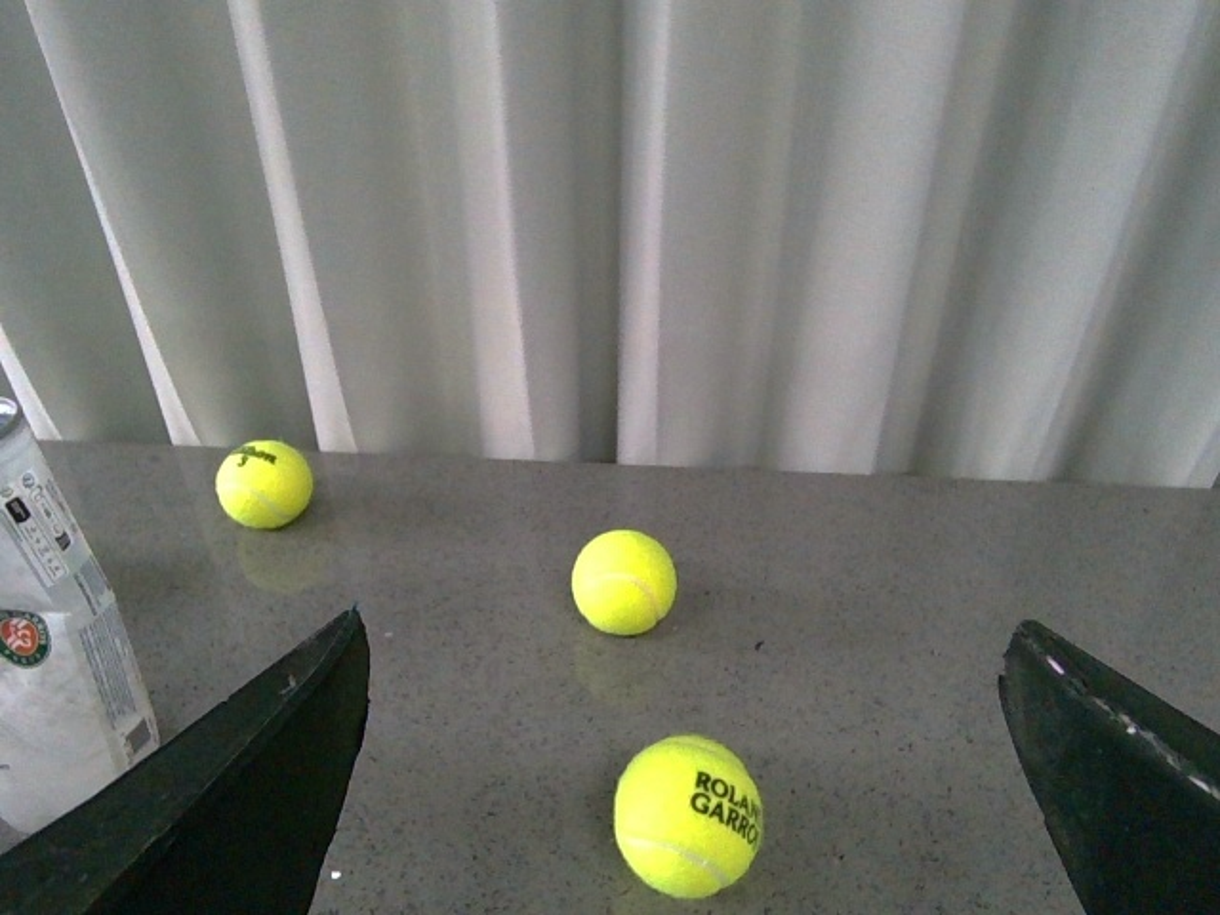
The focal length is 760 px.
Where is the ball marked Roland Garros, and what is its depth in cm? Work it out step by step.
Location: (689, 813)
Edge pixels: (614, 816), (763, 816)
Span in the image = 763 - 614 = 149 px
True span ≈ 6.6 cm
Distance from the camera = focal length · true span / span in the image = 760 · 6.6 / 149 = 33.7 cm
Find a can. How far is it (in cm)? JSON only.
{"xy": [58, 670], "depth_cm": 32.0}
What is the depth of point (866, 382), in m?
0.650
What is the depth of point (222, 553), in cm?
58.0
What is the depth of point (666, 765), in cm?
33.5
